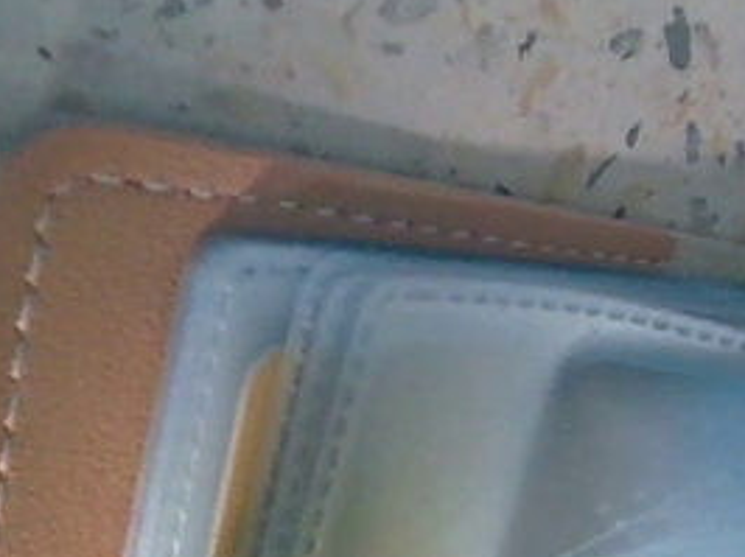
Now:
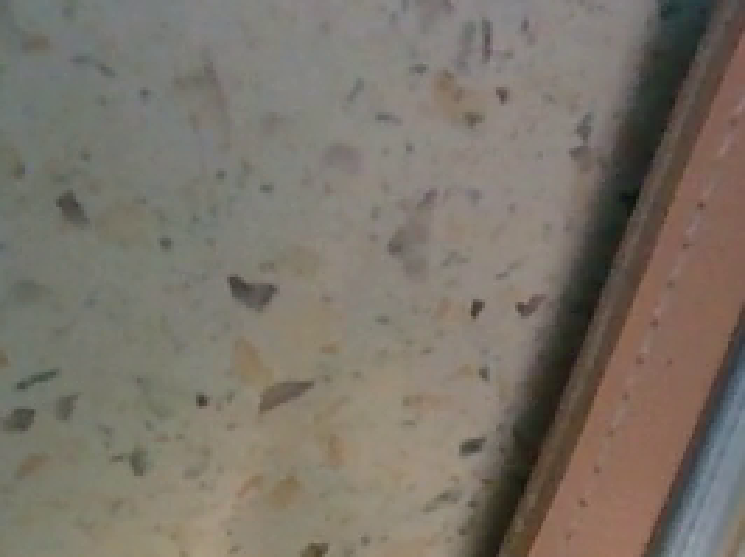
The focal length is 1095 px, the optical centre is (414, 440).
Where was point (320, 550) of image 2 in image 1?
out of view
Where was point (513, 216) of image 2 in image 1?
out of view
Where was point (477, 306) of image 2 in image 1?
out of view
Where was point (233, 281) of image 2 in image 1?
out of view
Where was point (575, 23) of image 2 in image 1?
out of view
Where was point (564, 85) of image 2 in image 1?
out of view
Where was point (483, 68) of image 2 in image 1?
out of view
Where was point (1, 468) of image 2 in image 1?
out of view
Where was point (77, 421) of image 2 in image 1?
out of view
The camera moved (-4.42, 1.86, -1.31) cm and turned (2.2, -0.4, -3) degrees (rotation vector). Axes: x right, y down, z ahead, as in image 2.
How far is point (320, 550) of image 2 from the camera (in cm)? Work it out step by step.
In image 1: out of view, so can't triangulate
Depth: about 7.8 cm
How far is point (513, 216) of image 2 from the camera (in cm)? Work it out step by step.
In image 1: out of view, so can't triangulate
Depth: about 7.5 cm
